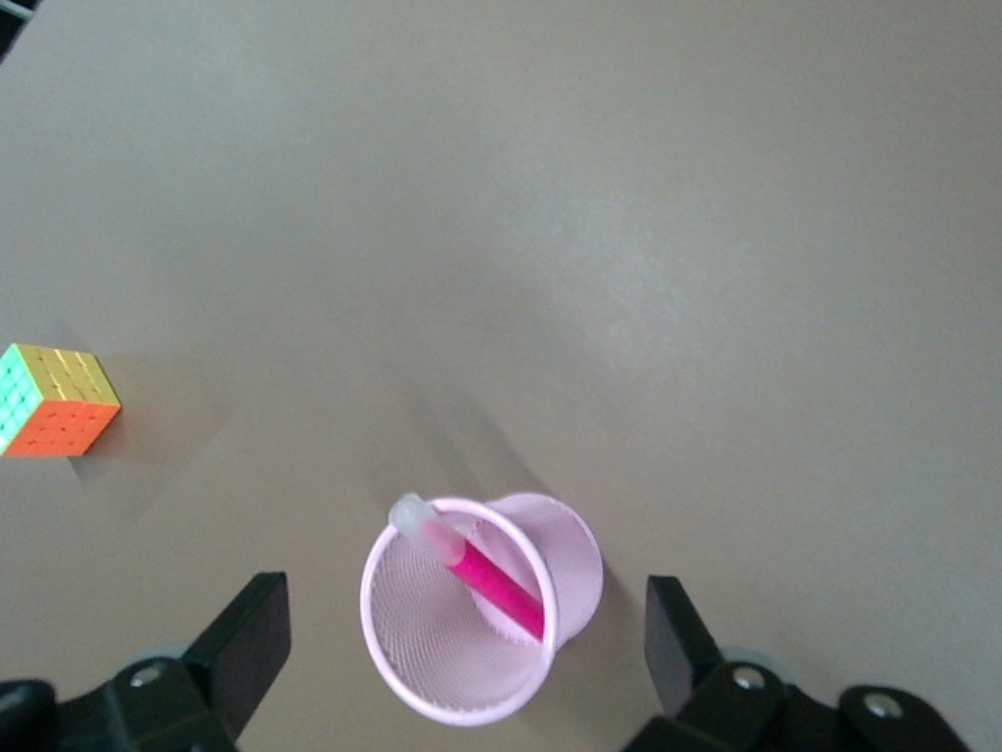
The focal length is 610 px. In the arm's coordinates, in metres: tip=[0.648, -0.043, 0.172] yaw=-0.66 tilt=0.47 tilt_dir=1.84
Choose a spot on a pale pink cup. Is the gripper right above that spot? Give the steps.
Pale pink cup: at (573, 553)
Spot straight below the gripper: (551, 577)
Gap right in the picture ~ -0.011 m (measured parallel to the ground, though from here the point appears right of the landing spot)
Gap up in the picture ~ 0.001 m
Picture right, in the arm's axes = (cos(yaw), sin(yaw)) = (cos(-0.66), sin(-0.66)) = (0.790, -0.613)
Picture up, in the arm's axes = (-sin(yaw), cos(yaw)) = (0.613, 0.790)
Move = gap right * picture right + gap up * picture up = -0.011 * (0.790, -0.613) + 0.001 * (0.613, 0.790) = (-0.008, 0.008) m
New position = tip + move = (0.648, -0.043) + (-0.008, 0.008) = (0.640, -0.035) m
Distance to move = sqrt((-0.008)**2 + 0.008**2) = 0.011 m
Lined up (within 0.02 m)? 0.011 < 0.02, so yes
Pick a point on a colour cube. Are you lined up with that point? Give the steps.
Colour cube: at (55, 401)
Spot straight below the gripper: (551, 577)
Gap right in the picture ~ -0.378 m
Gap up in the picture ~ 0.102 m
Picture right, in the arm's axes = (cos(yaw), sin(yaw)) = (cos(-0.66), sin(-0.66)) = (0.790, -0.613)
Picture up, in the arm's axes = (-sin(yaw), cos(yaw)) = (0.613, 0.790)
Move = gap right * picture right + gap up * picture up = -0.378 * (0.790, -0.613) + 0.102 * (0.613, 0.790) = (-0.236, 0.312) m
New position = tip + move = (0.648, -0.043) + (-0.236, 0.312) = (0.412, 0.269) m
Distance to move = sqrt((-0.236)**2 + 0.312**2) = 0.391 m
Lined up (within 0.02 m)? 0.391 >= 0.02, so no
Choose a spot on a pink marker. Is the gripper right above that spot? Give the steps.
Pink marker: at (500, 580)
Spot straight below the gripper: (551, 577)
Gap right in the picture ~ -0.037 m
Gap up in the picture ~ -0.007 m
Picture right, in the arm's axes = (cos(yaw), sin(yaw)) = (cos(-0.66), sin(-0.66)) = (0.790, -0.613)
Picture up, in the arm's axes = (-sin(yaw), cos(yaw)) = (0.613, 0.790)
Move = gap right * picture right + gap up * picture up = -0.037 * (0.790, -0.613) + (-0.007) * (0.613, 0.790) = (-0.034, 0.017) m
New position = tip + move = (0.648, -0.043) + (-0.034, 0.017) = (0.614, -0.026) m
Distance to move = sqrt((-0.034)**2 + 0.017**2) = 0.038 m
Lined up (within 0.02 m)? 0.038 >= 0.02, so no
